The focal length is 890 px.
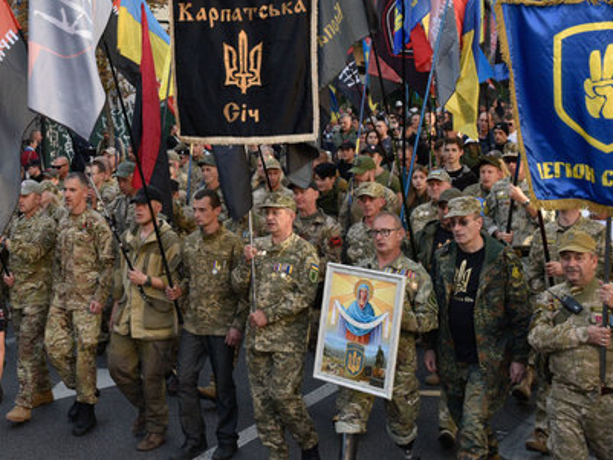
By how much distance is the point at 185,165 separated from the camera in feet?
43.4

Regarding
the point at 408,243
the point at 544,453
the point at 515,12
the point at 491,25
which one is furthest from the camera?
the point at 491,25

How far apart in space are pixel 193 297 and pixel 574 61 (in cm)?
320

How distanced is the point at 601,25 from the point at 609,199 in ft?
3.26

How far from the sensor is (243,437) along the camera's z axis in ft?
23.5

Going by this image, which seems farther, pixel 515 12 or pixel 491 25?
pixel 491 25

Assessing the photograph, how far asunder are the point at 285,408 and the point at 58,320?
8.18 ft

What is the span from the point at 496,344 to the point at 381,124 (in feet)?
31.7

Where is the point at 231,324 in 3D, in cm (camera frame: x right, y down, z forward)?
(-57, 72, 677)

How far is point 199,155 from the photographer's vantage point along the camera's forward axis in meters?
13.3

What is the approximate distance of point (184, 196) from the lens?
38.5ft

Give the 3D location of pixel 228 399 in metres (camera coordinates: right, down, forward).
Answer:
(-0.59, 1.27, 6.69)

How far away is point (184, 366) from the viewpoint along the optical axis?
268 inches

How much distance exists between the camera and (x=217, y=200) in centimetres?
689

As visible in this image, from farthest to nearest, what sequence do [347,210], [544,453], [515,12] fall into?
[347,210] → [544,453] → [515,12]

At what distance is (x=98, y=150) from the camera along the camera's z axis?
15.9 metres

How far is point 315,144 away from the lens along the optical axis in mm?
7035

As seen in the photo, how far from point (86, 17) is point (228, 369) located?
2.83 metres

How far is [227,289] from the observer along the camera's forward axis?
22.2 ft

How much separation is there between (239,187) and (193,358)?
1.36 m

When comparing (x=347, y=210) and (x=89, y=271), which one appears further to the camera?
(x=347, y=210)

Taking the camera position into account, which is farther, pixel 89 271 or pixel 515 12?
pixel 89 271

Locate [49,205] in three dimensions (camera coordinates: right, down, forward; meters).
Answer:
(-2.51, -0.24, 8.57)
